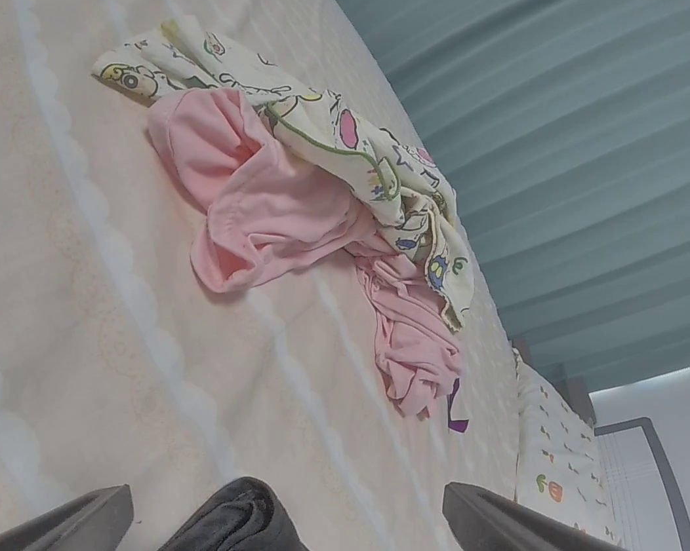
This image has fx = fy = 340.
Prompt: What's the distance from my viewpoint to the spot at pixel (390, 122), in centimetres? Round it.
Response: It's about 80 cm away.

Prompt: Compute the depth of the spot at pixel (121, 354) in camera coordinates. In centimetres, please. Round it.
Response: Around 12 cm.

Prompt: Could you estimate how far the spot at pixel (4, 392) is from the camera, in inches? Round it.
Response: Depth: 3 in.

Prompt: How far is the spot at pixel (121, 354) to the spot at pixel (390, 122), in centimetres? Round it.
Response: About 81 cm apart.

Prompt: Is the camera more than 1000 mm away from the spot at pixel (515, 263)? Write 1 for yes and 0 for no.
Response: 1

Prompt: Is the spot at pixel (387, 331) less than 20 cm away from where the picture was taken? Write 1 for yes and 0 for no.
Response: 0

